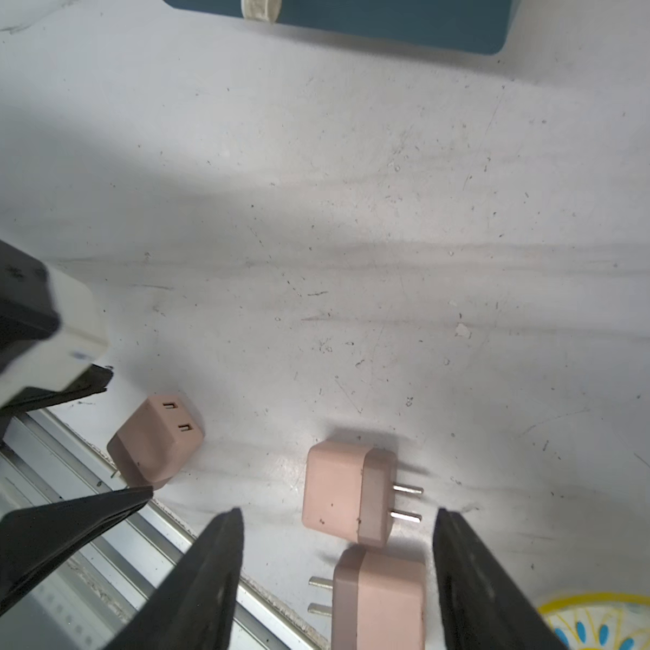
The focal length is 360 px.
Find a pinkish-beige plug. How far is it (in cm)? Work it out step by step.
Location: (158, 439)
Opposite edges: (128, 418), (182, 466)
Size in the image = sqrt((182 - 128)^2 + (466 - 418)^2) = 72 px
Real size: about 4.6 cm
Depth = focal length * real size / size in the image = 360 * 4.6 / 72 = 23.0 cm
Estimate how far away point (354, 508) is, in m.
0.184
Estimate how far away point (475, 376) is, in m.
0.201
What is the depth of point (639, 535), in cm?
17.1
